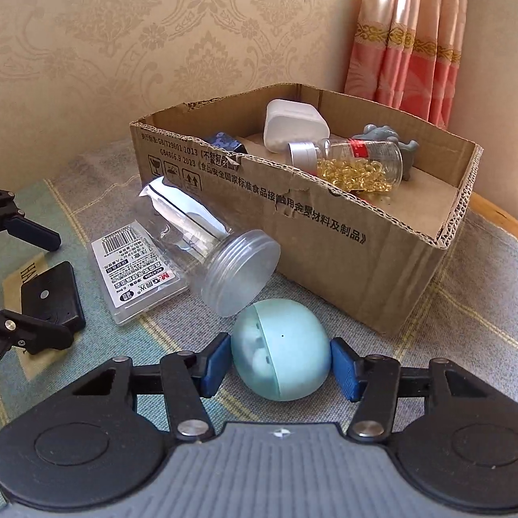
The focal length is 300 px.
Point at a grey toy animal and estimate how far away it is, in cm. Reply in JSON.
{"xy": [371, 132], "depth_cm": 28.2}
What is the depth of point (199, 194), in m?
0.199
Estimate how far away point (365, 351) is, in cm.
16.7
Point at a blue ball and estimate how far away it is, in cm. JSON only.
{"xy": [281, 351], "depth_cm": 11.9}
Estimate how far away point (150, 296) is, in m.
0.173
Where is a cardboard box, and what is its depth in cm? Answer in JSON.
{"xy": [369, 259], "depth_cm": 14.0}
